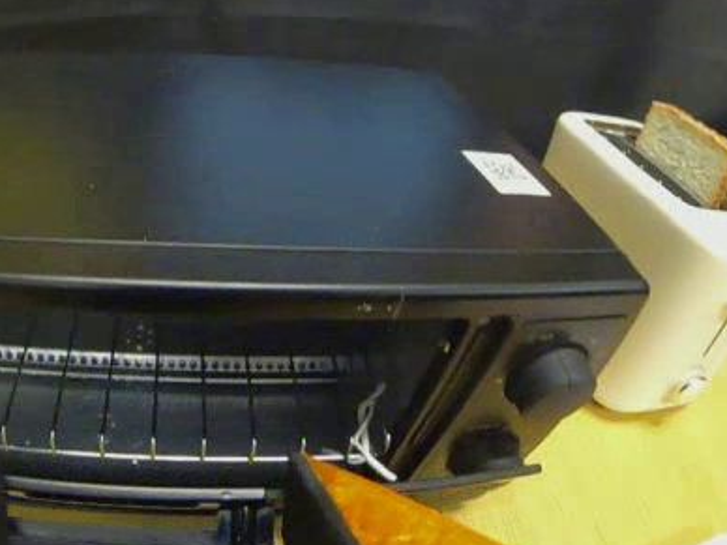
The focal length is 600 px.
### The spot at pixel column 651, row 236 nearer to the lens than the black toaster oven at pixel column 182, row 193?
no

### Of the spot at pixel column 456, row 278 and the spot at pixel column 280, row 115, which sits deeper in the scene? Answer in a sentence.
Comparing the spot at pixel column 456, row 278 with the spot at pixel column 280, row 115, the object at greater depth is the spot at pixel column 280, row 115.

### How much distance separates the camera from the spot at pixel column 304, row 113? Answer in a sentence.
The z-distance from the camera to the spot at pixel column 304, row 113 is 29.1cm.

### Find the distance between the black toaster oven at pixel column 182, row 193 and the spot at pixel column 392, row 313. Answer in a sentence.
In the real scene, the black toaster oven at pixel column 182, row 193 and the spot at pixel column 392, row 313 are separated by 8.9cm, point to point.

